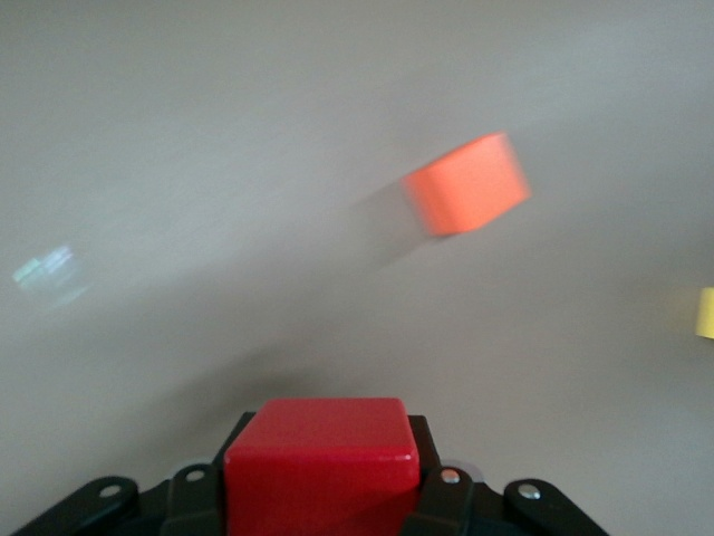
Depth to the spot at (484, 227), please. 34.0 centimetres
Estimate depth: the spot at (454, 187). 28.2 centimetres
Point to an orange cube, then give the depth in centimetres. (465, 182), 28.4 centimetres
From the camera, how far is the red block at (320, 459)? 10.8 centimetres
